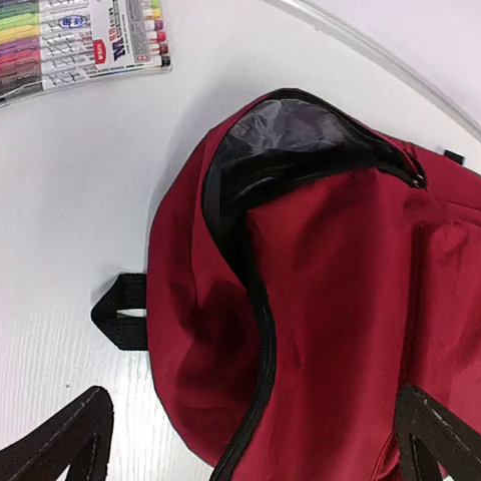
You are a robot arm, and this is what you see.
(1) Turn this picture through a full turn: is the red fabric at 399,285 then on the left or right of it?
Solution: right
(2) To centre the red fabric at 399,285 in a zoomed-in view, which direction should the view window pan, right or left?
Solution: right
